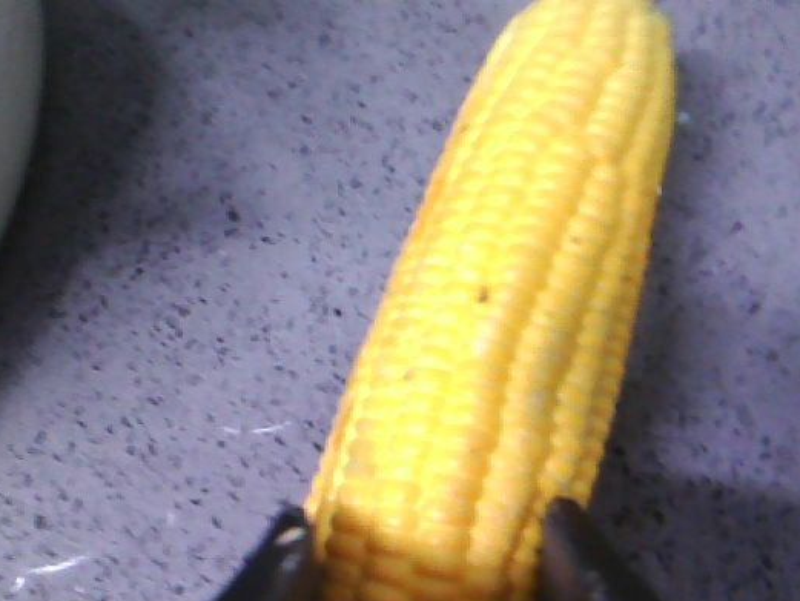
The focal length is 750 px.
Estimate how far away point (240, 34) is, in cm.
21.3
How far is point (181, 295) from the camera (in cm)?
19.3
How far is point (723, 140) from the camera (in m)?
0.17
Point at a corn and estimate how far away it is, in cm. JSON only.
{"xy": [475, 414], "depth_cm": 11.1}
